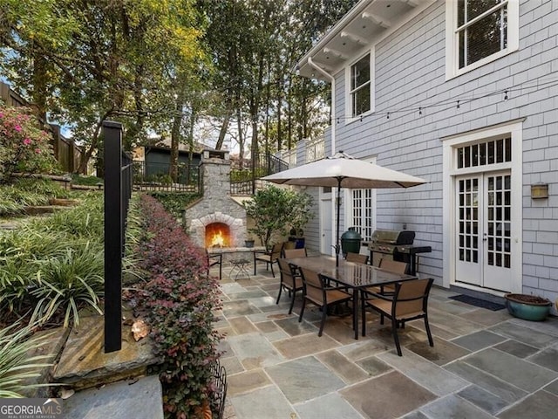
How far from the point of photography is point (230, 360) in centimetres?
283

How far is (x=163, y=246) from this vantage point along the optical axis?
259 centimetres

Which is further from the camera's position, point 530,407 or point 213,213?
point 213,213

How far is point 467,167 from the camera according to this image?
5.11 meters

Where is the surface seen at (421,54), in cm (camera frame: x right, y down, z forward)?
(300, -326, 582)

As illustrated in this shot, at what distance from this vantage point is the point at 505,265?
15.0 ft

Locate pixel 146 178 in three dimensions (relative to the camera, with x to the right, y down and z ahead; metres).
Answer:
(-4.73, -1.10, 9.85)

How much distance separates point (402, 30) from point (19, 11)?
26.1 ft

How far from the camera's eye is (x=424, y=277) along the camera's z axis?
5.84 meters

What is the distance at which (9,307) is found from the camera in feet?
5.28

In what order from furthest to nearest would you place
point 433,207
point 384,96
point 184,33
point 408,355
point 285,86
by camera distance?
1. point 285,86
2. point 184,33
3. point 384,96
4. point 433,207
5. point 408,355

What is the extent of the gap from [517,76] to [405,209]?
2.99 metres

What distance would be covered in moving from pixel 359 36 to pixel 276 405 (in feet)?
25.9

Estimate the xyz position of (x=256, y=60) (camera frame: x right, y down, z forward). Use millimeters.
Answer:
(-1122, -7501, 13961)

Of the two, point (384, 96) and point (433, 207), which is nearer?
point (433, 207)

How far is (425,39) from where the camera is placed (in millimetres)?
5742

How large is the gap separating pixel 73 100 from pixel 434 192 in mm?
10148

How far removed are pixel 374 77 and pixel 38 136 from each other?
7.38 metres

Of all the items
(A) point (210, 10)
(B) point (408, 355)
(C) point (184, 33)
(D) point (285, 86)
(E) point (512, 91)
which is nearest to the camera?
(B) point (408, 355)

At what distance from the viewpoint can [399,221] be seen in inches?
253

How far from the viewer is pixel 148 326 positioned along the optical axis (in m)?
1.53

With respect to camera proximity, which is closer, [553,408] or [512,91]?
[553,408]

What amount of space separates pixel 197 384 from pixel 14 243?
185cm
